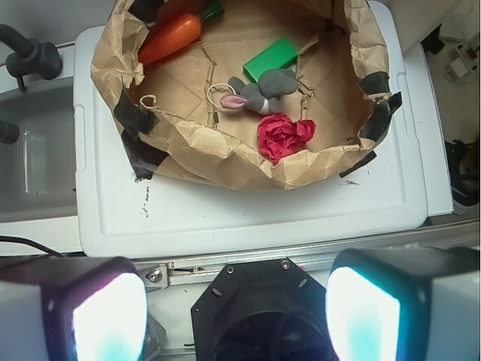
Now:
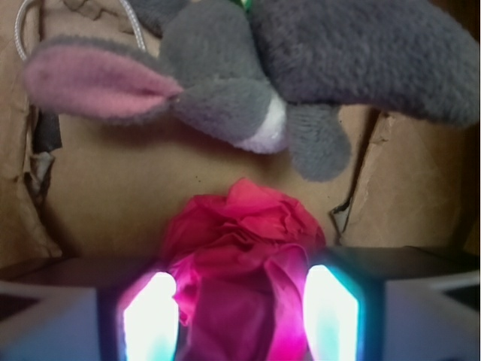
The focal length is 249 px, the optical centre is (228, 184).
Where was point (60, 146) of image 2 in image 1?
[218, 121]
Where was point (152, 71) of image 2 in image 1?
[241, 98]
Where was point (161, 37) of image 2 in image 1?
[239, 93]
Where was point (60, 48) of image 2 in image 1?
[227, 96]
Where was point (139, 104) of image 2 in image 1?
[239, 104]
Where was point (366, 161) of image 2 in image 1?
[302, 114]
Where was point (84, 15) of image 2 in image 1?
[220, 92]
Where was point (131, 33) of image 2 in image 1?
[232, 94]
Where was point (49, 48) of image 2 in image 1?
[225, 96]
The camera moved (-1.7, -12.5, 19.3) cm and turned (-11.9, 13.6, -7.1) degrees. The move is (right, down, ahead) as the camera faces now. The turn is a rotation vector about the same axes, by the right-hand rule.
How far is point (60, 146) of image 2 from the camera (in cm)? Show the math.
Same point in image 1: (218, 121)
Lens distortion: too large to triangulate
Estimated depth: about 6.8 cm
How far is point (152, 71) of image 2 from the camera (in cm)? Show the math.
Same point in image 1: (241, 98)
Lens distortion: small
Corrected for the turn = (241, 98) rotated by (11.9, -13.6, 7.1) degrees = (195, 32)
Shift in x = 195 - 152 = 43 px
Pixels from centre = 195 - 228 = -33 px
Depth = (focal length * move right - pixels from centre * move ahead) / shift = (249 * (-1.7) - (-33) * 19.3) / 43 = (-423.3 - (-636.9)) / 43 = 213.6 / 43 = 5.0 cm
